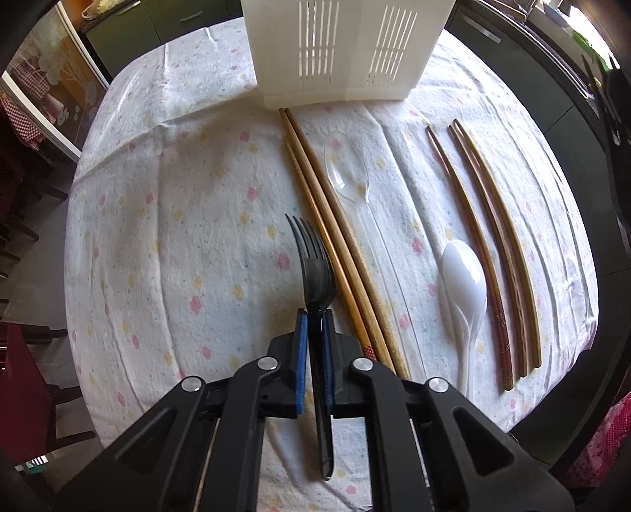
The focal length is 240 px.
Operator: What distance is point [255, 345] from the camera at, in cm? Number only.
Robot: 13.1
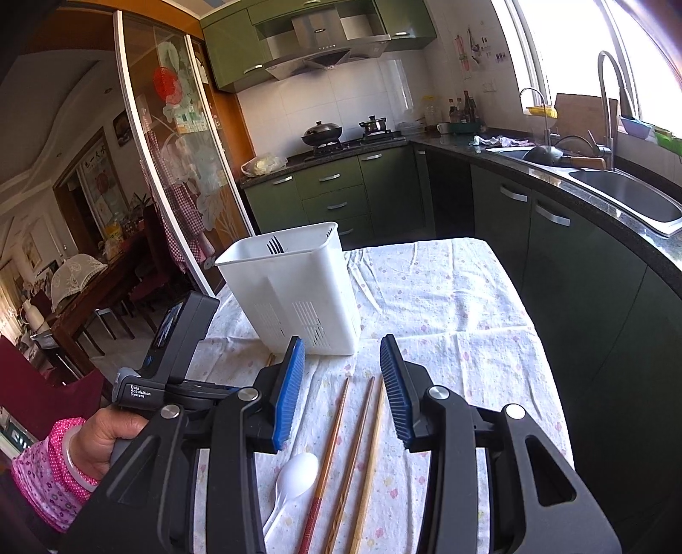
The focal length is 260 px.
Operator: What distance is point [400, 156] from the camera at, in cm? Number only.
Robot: 166.2
